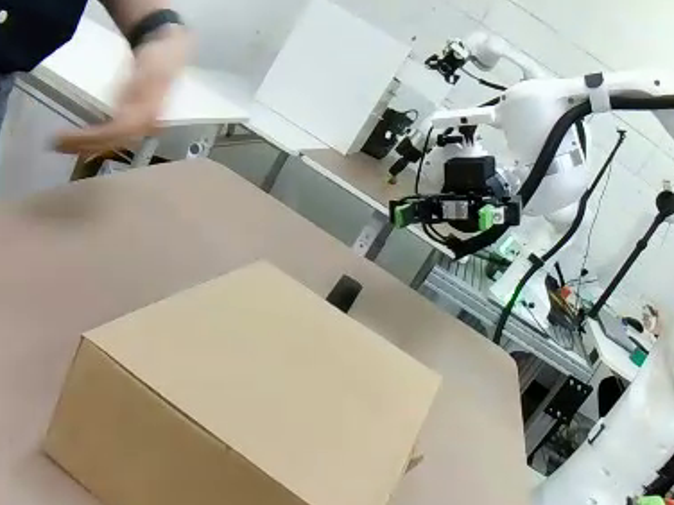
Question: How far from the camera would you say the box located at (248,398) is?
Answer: I'd estimate 354 mm.

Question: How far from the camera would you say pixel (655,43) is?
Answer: I'd estimate 2894 mm.

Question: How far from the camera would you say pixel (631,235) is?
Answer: I'd estimate 3107 mm.

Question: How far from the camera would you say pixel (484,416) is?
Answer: I'd estimate 718 mm.

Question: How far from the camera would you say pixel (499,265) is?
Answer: I'd estimate 2131 mm.

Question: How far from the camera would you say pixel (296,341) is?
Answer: I'd estimate 445 mm.

